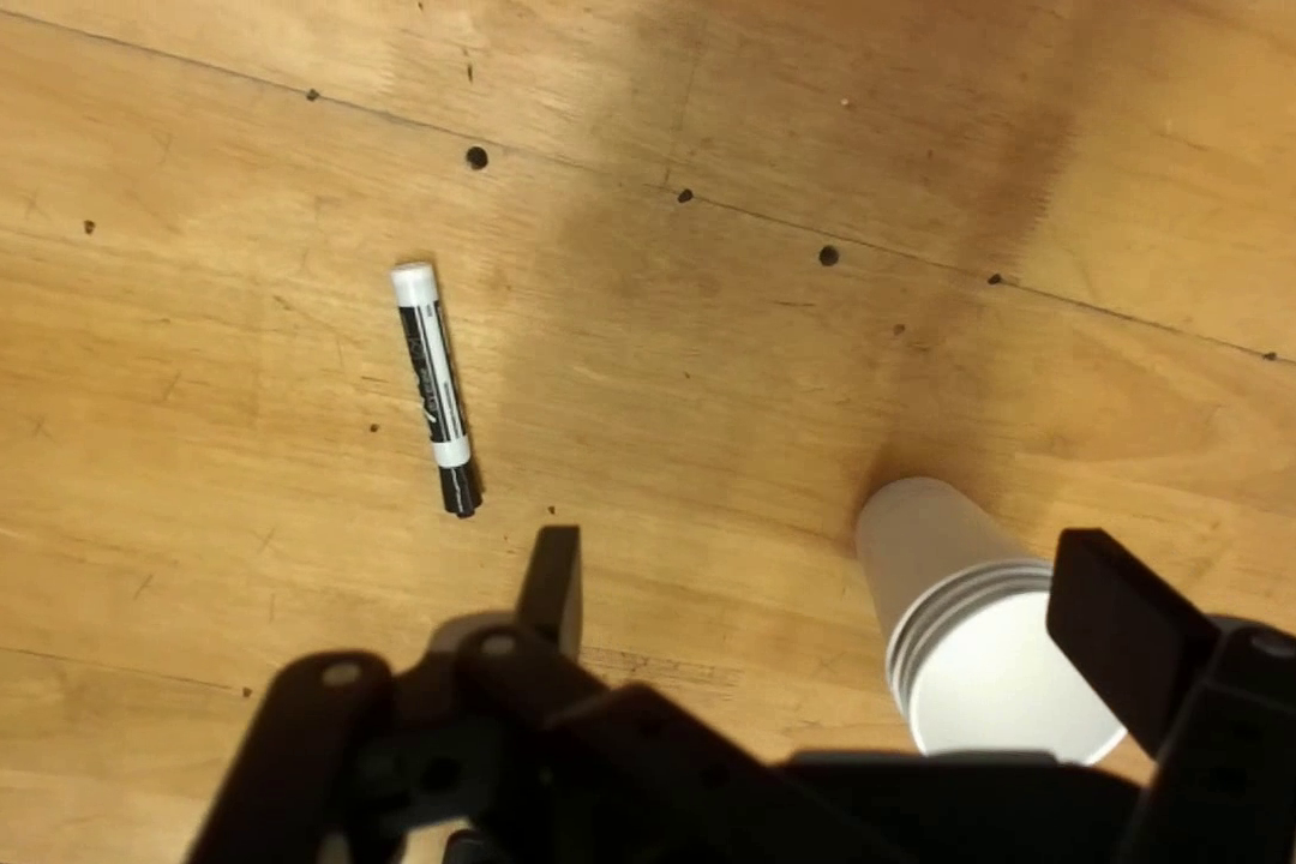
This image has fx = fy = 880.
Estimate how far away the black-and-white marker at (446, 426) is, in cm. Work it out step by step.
Physical span: about 12.1 cm
Edge pixels: (411, 263), (466, 517)
Span in the image = sqrt((466 - 411)^2 + (517 - 263)^2) = 260 px
Depth = focal length * physical span / span in the image = 880 * 12.1 / 260 = 41.0 cm
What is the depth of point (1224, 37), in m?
0.37
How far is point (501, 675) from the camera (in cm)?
10.9
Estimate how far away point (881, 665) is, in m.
0.47
